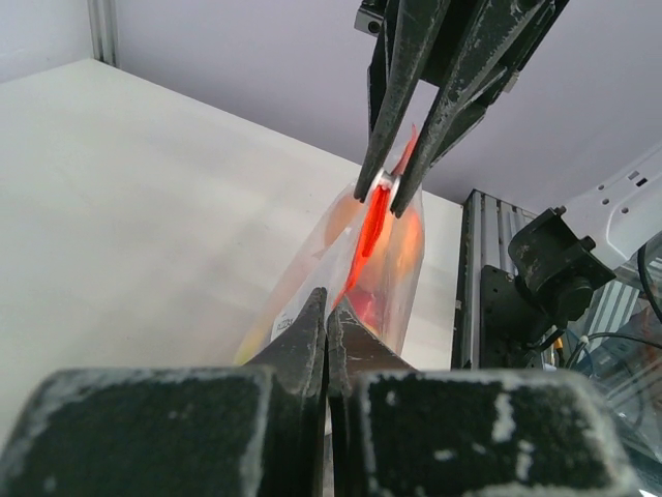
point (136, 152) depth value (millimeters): 536
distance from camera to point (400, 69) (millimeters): 137
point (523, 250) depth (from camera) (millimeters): 407
